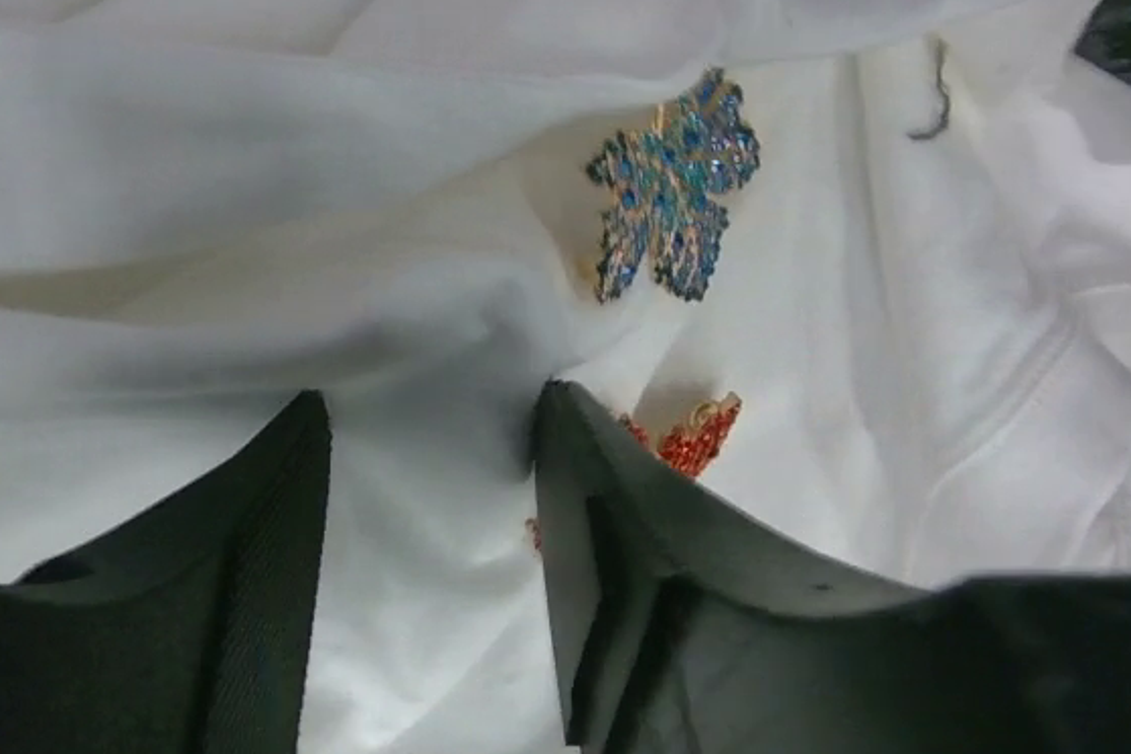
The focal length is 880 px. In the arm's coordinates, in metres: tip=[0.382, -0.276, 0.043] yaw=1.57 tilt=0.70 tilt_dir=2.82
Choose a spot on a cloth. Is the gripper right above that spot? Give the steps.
Cloth: at (102, 102)
Where the gripper would land: (442, 403)
Offset right in the picture ≈ -0.049 m
Offset up in the picture ≈ 0.050 m
Picture right, in the arm's axes = (cos(yaw), sin(yaw)) = (cos(1.57), sin(1.57)) = (0.001, 1.000)
Picture up, in the arm's axes = (-sin(yaw), cos(yaw)) = (-1.000, 0.001)
Move = offset right × picture right + offset up × picture up = -0.049 × (0.001, 1.000) + 0.050 × (-1.000, 0.001) = (-0.050, -0.049) m
New position = tip + move = (0.382, -0.276) + (-0.050, -0.049) = (0.332, -0.325) m
Length of the move = √((-0.050)² + (-0.049)²) = 0.070 m
Lined up (within 0.02 m)? 0.070 ≥ 0.02, so no
